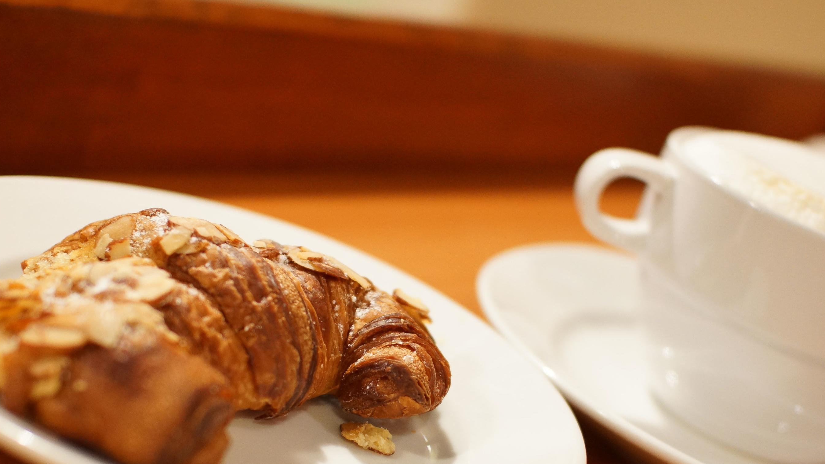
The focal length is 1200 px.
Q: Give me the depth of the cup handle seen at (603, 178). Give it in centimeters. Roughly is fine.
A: approx. 37 cm
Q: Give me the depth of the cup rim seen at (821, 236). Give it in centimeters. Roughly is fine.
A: approx. 33 cm
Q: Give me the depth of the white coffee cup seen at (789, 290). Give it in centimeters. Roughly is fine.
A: approx. 33 cm
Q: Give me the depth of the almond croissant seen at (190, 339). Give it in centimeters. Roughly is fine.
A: approx. 26 cm
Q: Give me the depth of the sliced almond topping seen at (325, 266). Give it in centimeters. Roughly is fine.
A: approx. 30 cm
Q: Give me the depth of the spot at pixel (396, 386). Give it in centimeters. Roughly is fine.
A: approx. 30 cm
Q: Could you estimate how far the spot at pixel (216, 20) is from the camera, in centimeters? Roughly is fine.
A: approx. 41 cm
